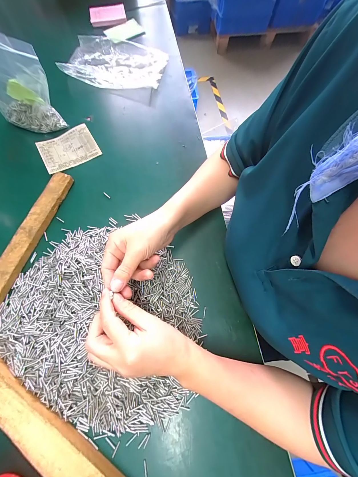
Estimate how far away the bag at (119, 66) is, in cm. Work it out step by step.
Edges: (55, 63), (159, 82)
Real size: about 26.0 cm
Apparent size = sqrt((159 - 55)^2 + (82 - 63)^2) = 106 px
Focal length: about 200 px
Depth = focal length * real size / apparent size = 200 * 26.0 / 106 = 49.1 cm
